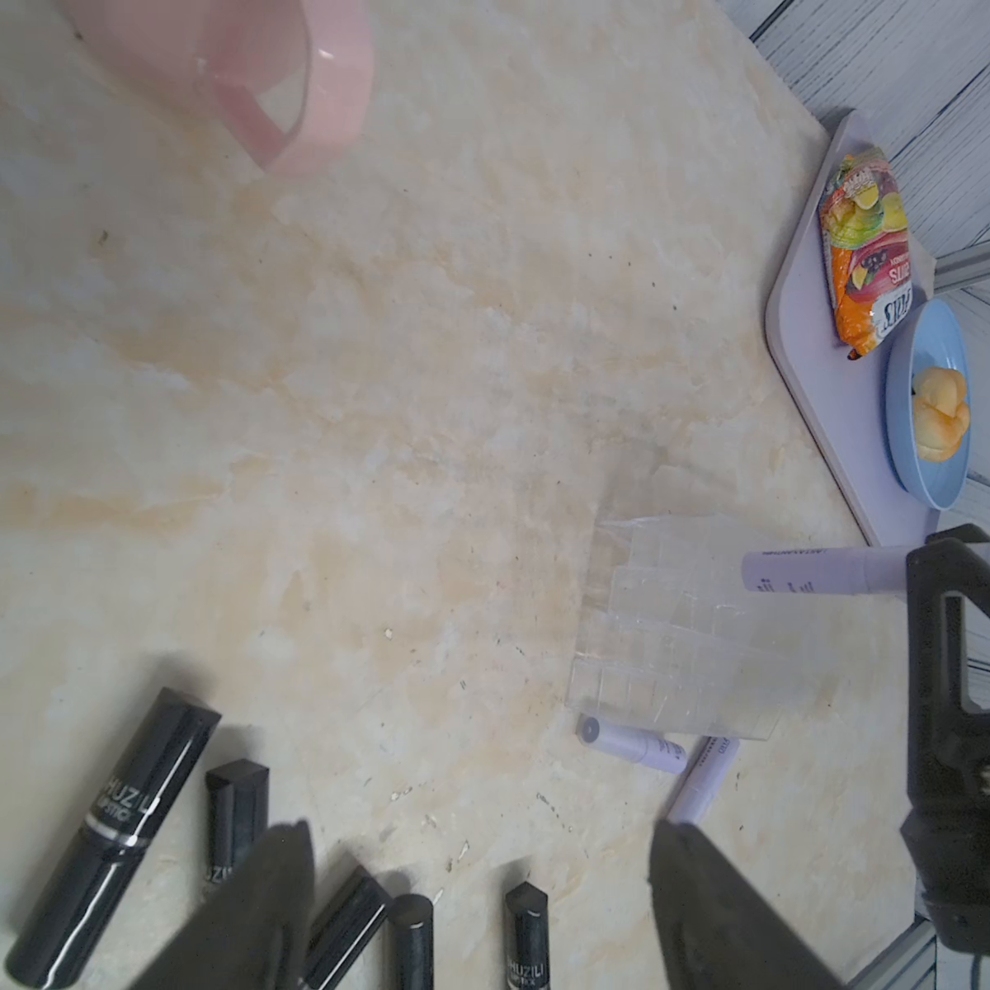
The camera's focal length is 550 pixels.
Should a rope on the organizer @ (675, 652) be pulled rightwards to centre it in the frame? No.
If the black lipsticks were slid right in the camera's view with the gripper held still, would the two get closer? Yes.
Would the black lipsticks be cut away before the middle if you cropped the photo bit by bit from its right side? No.
